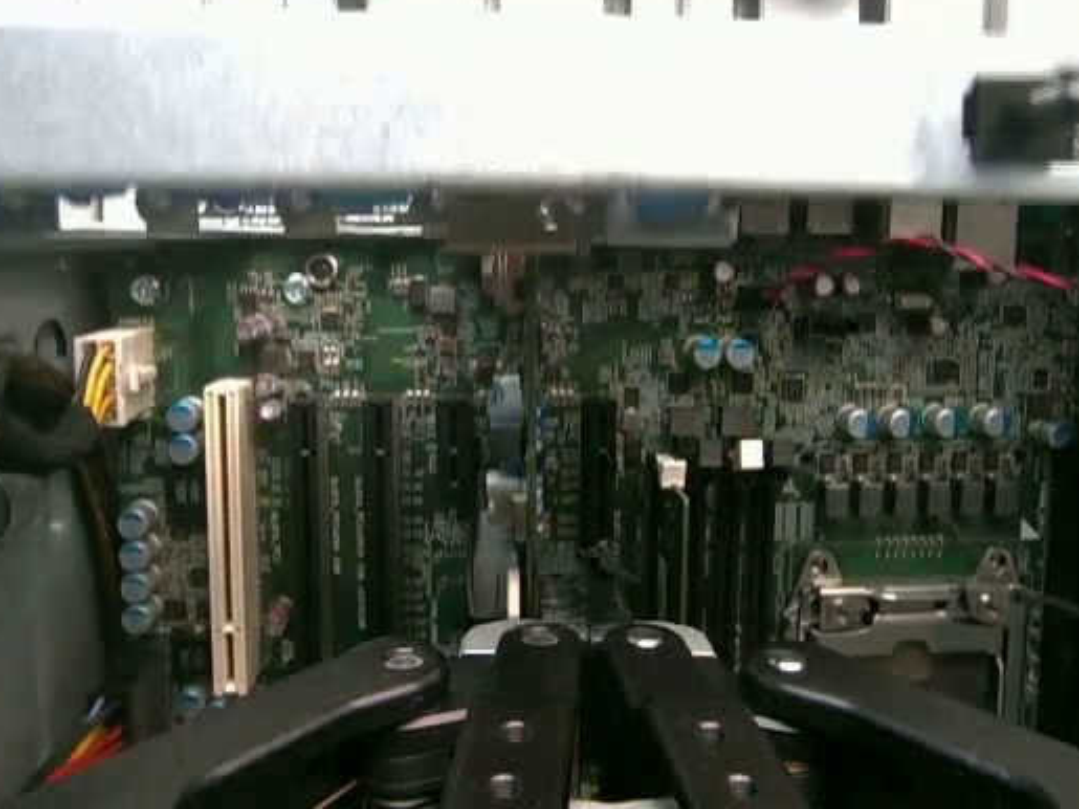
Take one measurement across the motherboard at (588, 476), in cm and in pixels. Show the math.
Real size ≈ 27.2 cm
Endpoints: (117, 474), (1045, 479)
Size in pixels = √((1045 - 117)² + (479 - 474)²) = 928 px
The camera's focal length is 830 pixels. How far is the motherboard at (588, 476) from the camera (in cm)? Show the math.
Distance from the camera = focal length × real size / size in pixels = 830 × 27.2 / 928 = 24.3 cm
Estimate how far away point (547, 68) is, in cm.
8.1
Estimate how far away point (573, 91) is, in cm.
8.2
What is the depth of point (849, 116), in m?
0.084
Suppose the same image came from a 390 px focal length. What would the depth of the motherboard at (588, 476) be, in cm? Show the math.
Distance from the camera = focal length × real size / size in pixels = 390 × 27.2 / 928 = 11.4 cm
